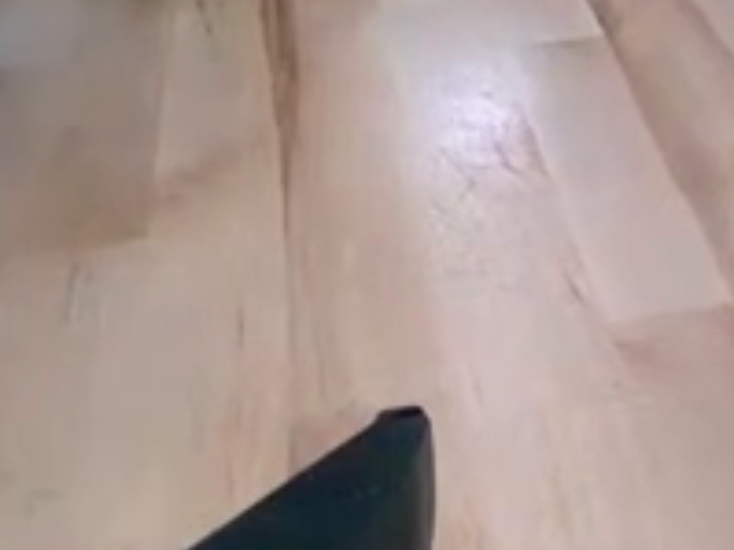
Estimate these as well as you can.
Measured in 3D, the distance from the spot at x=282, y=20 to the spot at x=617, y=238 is 233 millimeters.
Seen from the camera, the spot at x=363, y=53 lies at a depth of 516 millimeters.
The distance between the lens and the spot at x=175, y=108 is 495 millimeters.
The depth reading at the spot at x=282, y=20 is 554 millimeters.
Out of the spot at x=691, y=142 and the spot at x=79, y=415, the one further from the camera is the spot at x=691, y=142.
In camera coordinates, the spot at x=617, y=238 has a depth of 383 millimeters.
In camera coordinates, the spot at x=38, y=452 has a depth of 341 millimeters.
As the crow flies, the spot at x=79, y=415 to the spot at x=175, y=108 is 179 millimeters.
